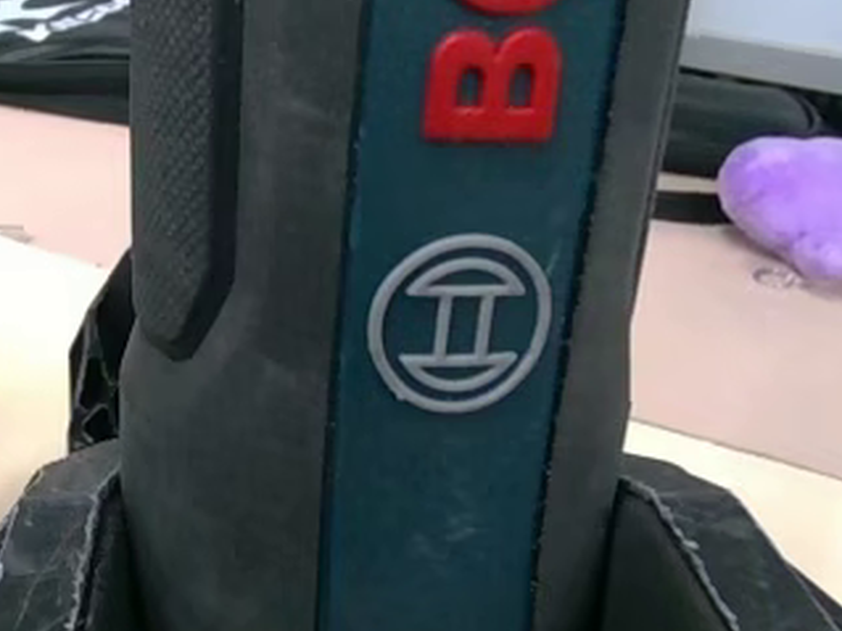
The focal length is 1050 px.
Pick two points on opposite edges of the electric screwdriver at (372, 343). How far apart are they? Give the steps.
True size ≈ 3.4 cm
Opposite edges: (131, 339), (627, 349)
Apparent size = √((627 − 131)² + (349 − 339)²) = 496 px
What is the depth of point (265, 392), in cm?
6.8
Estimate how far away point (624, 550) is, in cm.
7.8
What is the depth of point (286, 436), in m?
0.068
